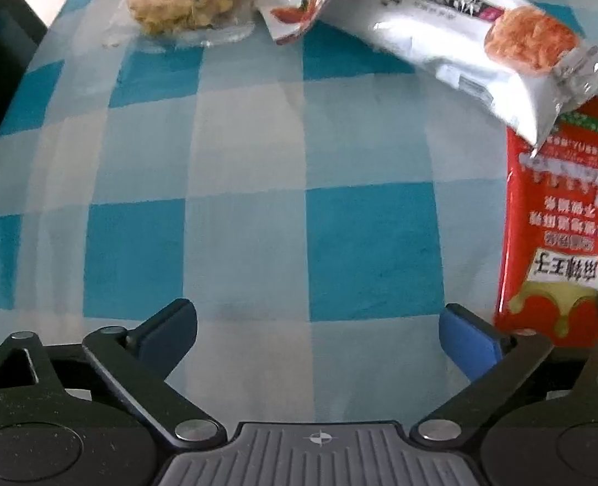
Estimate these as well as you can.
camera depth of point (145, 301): 17.1 centimeters
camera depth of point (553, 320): 13.6 centimeters
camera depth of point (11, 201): 20.1 centimeters
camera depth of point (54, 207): 19.3 centimeters
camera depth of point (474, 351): 11.2 centimeters
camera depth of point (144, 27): 19.6 centimeters
